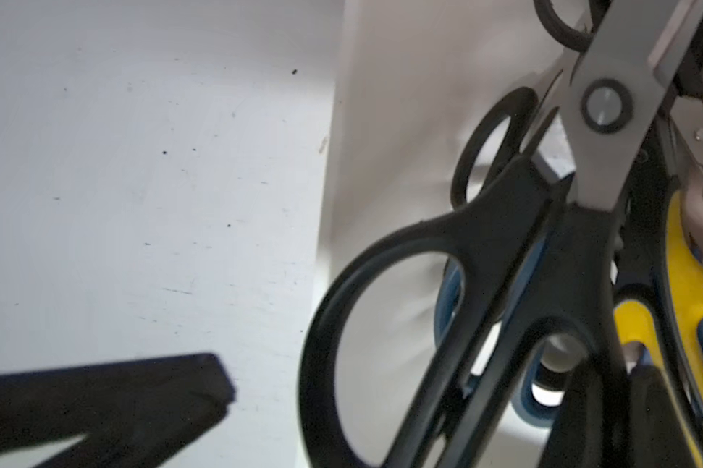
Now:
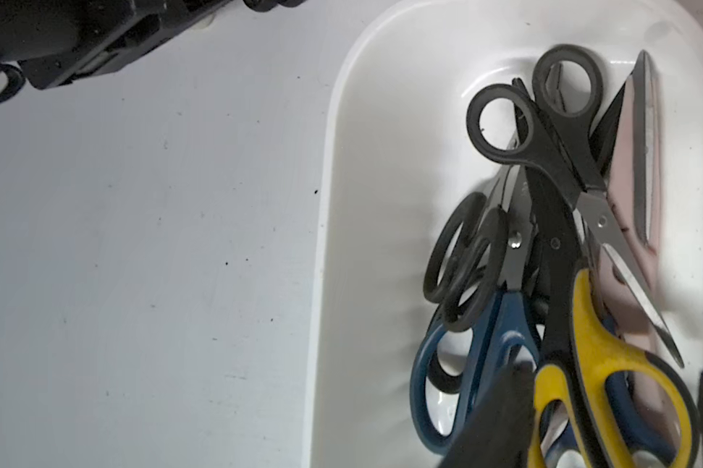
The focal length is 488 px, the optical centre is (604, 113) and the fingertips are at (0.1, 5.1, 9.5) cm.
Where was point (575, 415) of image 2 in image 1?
[663, 361]
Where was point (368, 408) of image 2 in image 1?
[382, 336]
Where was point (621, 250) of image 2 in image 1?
out of view
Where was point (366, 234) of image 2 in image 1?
[385, 121]
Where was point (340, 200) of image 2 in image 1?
[359, 69]
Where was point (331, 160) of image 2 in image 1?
[356, 8]
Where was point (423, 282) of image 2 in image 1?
[450, 192]
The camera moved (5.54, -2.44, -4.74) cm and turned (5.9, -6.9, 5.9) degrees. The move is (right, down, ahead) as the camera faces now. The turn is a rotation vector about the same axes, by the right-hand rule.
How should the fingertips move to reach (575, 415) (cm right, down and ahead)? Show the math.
In image 1: (663, 361)
Lens distortion: small
Without the rotation = (663, 361) rotated by (-5.9, 6.9, -5.9) degrees = (760, 424)
Parallax in x = 760 − 575 = 185 px
Pixels from centre = 760 − 604 = 156 px
Depth = (focal length × move right − pixels from centre × move ahead) ÷ parallax = (488 × 5.54 − 156 × (-4.74)) ÷ 185 = (2703.52 − (-739.44)) ÷ 185 = 3442.96 ÷ 185 = 18.6 cm
Right of the camera ≈ -1.1 cm
Down from the camera ≈ 10.8 cm
From the fingertips = (right, down, depth) − fingertips = (-1.1, 10.8, 18.6) − (0.1, 5.1, 9.5) = (-1.2, 5.7, 9.1) cm
Between the fingers? no
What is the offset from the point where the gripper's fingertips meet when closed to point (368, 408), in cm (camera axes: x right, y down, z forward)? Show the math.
In image 1: (382, 336)
Lens distortion: small
Without the rotation = (382, 336) rotated by (-5.9, 6.9, -5.9) degrees = (466, 408)
Parallax in x = 466 − 368 = 98 px
Pixels from centre = 466 − 604 = -138 px
Depth = (focal length × move right − pixels from centre × move ahead) ÷ parallax = (488 × 5.54 − (-138) × (-4.74)) ÷ 98 = (2703.52 − 654.12) ÷ 98 = 2049.4 ÷ 98 = 20.9 cm
Right of the camera ≈ -10.1 cm
Down from the camera ≈ 11.8 cm
From the fingertips = (right, down, depth) − fingertips = (-10.1, 11.8, 20.9) − (0.1, 5.1, 9.5) = (-10.2, 6.7, 11.4) cm
Between the fingers? no
